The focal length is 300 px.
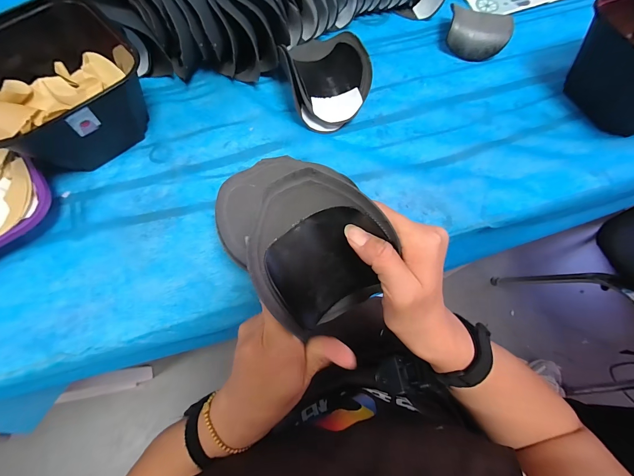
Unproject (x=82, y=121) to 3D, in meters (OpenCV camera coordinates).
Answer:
(-0.249, -0.123, 0.315)

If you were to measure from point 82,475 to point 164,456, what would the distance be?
1.06 metres

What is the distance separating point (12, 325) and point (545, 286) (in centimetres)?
138.2

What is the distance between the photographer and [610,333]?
1.11m

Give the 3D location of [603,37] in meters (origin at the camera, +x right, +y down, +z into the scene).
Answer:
(0.361, -0.253, 0.380)

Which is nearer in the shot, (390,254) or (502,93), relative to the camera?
(390,254)

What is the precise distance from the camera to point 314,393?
39.8 centimetres

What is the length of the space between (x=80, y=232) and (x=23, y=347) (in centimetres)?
13.0

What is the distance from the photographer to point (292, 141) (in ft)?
1.30

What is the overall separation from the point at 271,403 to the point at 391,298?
123mm

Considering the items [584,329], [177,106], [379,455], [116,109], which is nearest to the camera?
[379,455]

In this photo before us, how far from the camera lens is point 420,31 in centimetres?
49.5

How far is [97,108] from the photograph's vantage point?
0.32 metres

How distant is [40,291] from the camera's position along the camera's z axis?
0.32 meters

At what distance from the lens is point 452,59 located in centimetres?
47.3

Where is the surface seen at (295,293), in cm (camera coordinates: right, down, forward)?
(-1.7, 4.2, 22.7)

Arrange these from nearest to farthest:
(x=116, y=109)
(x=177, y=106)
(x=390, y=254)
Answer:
(x=390, y=254), (x=116, y=109), (x=177, y=106)

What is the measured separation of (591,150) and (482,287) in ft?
2.81

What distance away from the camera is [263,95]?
433 mm

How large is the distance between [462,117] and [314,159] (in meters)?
0.23

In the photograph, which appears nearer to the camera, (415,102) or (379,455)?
(379,455)

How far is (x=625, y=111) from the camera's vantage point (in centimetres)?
36.8

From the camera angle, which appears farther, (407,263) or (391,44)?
(391,44)
